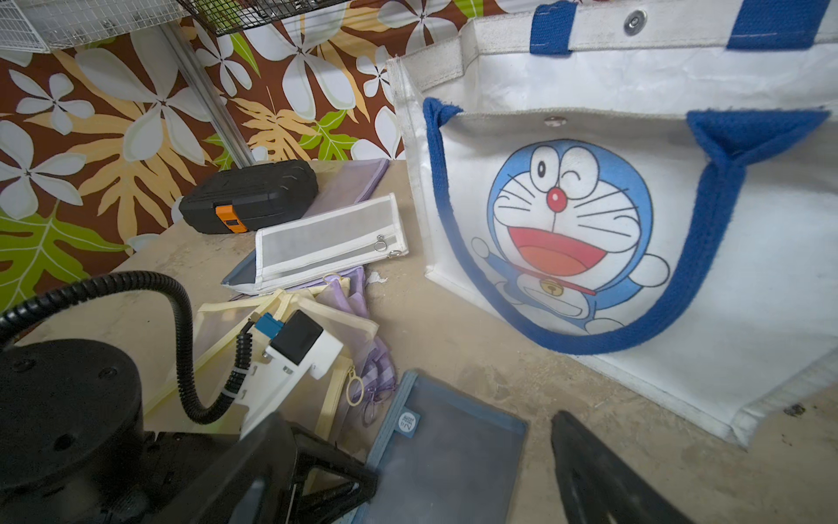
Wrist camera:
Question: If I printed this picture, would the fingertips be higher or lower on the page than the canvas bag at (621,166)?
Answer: lower

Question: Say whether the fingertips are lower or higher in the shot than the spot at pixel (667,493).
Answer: higher

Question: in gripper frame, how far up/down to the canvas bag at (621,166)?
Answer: up: 2.2 inches

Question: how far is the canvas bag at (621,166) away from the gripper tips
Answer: 7.0 inches

